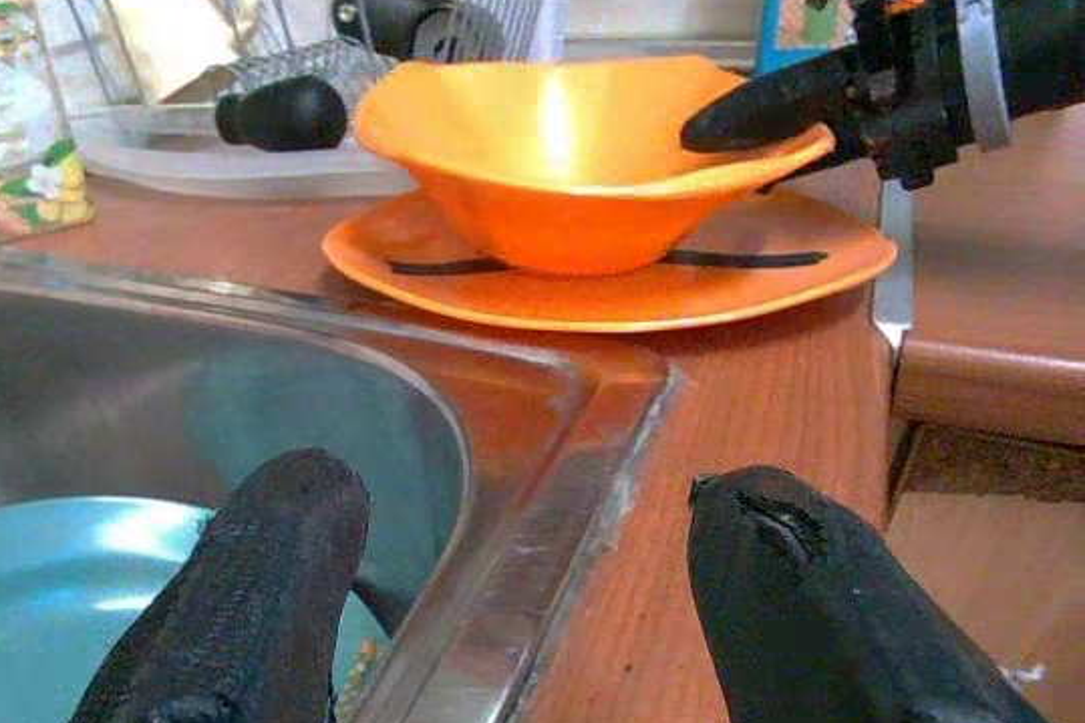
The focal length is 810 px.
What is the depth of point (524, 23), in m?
0.658
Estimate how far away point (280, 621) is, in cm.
6.8
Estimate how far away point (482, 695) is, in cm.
16.7
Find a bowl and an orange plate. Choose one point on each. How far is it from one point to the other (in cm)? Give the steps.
Bowl: pixel (554, 166), depth ≈ 41.4 cm
Orange plate: pixel (407, 230), depth ≈ 38.7 cm
Gap across the image ≈ 8.4 cm
Depth gap = 41.4 − 38.7 = 2.7 cm
Straight-line distance = √(gap across the image² + depth gap²) = √(8.4² + 2.7²) = 8.8 cm
